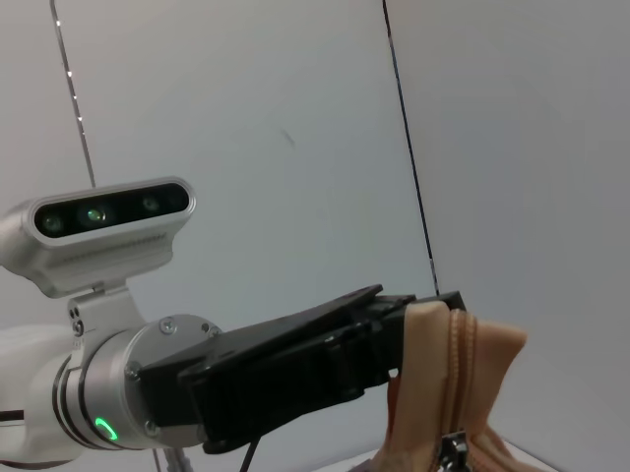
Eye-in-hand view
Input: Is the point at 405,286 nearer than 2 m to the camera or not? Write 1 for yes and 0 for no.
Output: 1
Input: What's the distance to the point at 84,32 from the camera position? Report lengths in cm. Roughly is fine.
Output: about 68 cm
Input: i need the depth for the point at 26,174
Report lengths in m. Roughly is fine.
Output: about 0.67 m
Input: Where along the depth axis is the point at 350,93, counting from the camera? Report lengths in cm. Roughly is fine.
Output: about 78 cm
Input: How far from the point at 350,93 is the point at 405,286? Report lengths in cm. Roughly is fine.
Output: about 27 cm
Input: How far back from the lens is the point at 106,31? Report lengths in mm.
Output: about 688 mm
